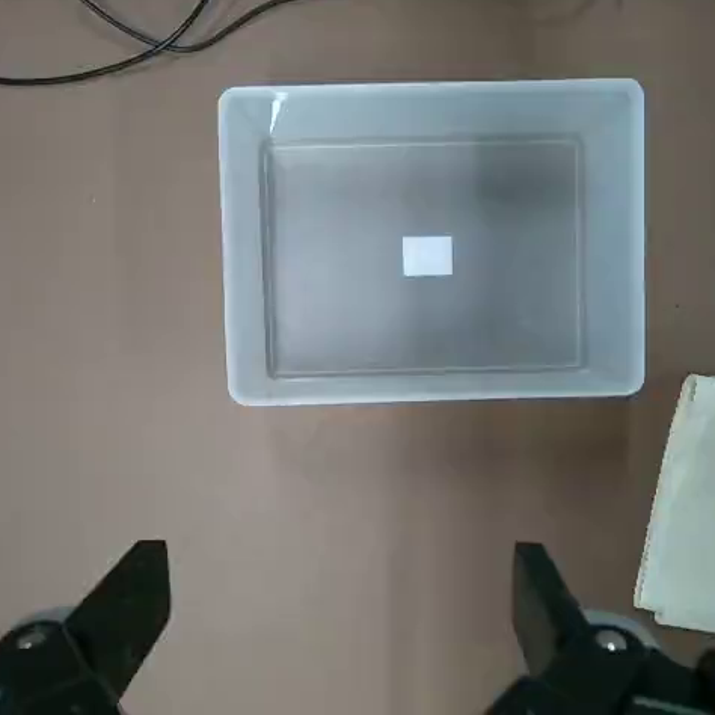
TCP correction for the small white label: right: 0.052 m, then up: 0.096 m
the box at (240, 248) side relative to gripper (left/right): left
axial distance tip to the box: 0.329 m
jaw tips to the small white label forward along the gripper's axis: 0.409 m
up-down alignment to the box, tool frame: up: 0.101 m
